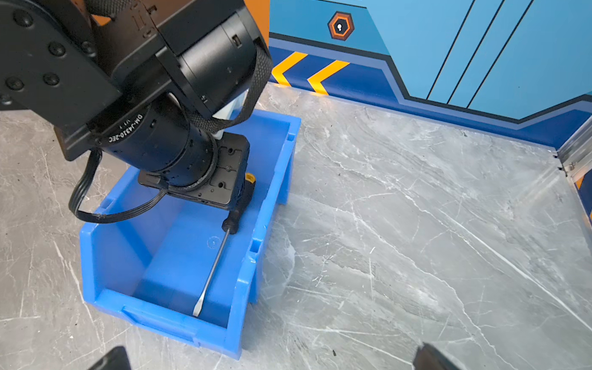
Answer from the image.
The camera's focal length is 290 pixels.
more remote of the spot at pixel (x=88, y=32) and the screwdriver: screwdriver
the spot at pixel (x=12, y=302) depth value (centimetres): 28
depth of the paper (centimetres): Not in view
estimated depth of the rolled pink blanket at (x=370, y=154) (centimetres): Not visible
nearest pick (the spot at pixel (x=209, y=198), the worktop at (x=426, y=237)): spot at pixel (x=209, y=198)
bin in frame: YES
